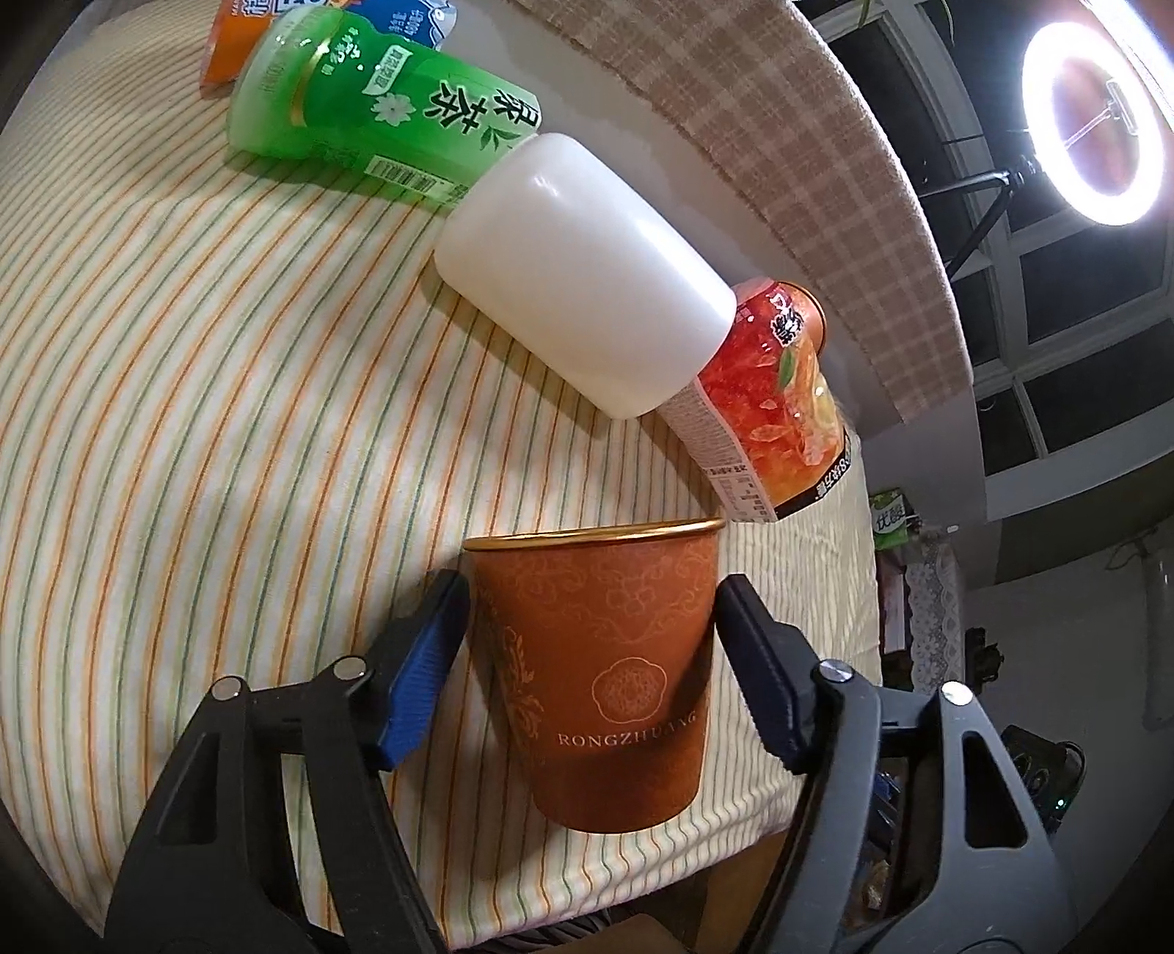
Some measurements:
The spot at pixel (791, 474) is 5.5 cm above the table.
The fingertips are 2.6 cm off the table.
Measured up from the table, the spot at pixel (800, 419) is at 6.7 cm.
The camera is 12.8 cm above the table.
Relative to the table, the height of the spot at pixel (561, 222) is 5.7 cm.
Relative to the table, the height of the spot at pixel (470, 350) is 0.0 cm.
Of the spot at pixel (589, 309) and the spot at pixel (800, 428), the spot at pixel (589, 309) is lower.
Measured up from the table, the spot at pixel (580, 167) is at 6.8 cm.
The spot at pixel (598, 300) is 4.9 cm above the table.
